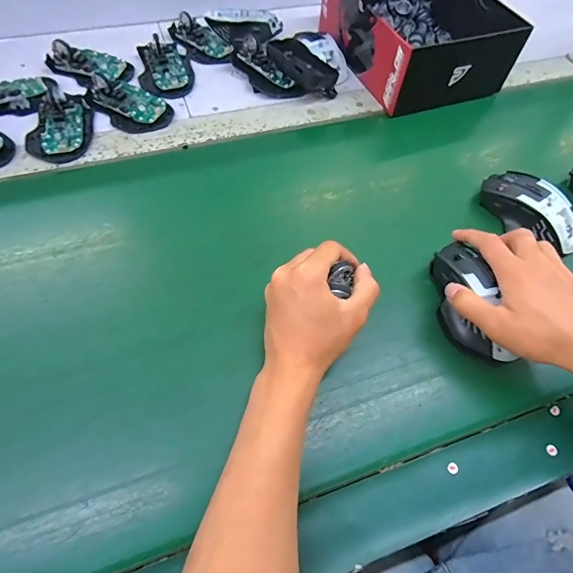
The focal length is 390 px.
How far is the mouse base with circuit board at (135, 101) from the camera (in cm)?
49.7
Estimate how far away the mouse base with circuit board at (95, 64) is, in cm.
53.6
